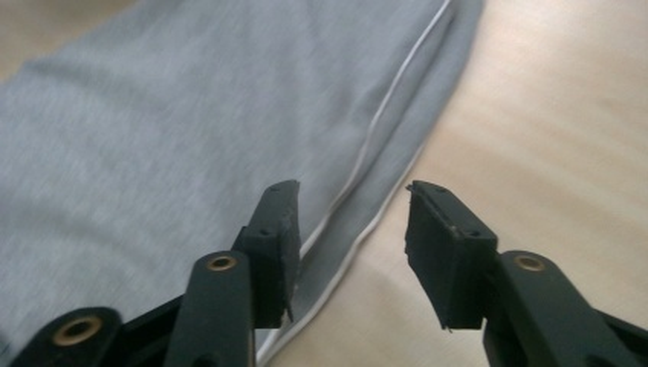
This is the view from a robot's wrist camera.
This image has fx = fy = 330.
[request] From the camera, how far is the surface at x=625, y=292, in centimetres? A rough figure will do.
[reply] 13cm
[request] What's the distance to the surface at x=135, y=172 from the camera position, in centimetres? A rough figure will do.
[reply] 18cm
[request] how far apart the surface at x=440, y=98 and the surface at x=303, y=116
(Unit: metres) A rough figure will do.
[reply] 0.08m
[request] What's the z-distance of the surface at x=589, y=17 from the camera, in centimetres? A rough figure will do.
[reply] 21cm
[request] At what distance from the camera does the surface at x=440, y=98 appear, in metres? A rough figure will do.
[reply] 0.19m
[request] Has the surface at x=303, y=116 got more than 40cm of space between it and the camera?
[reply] no
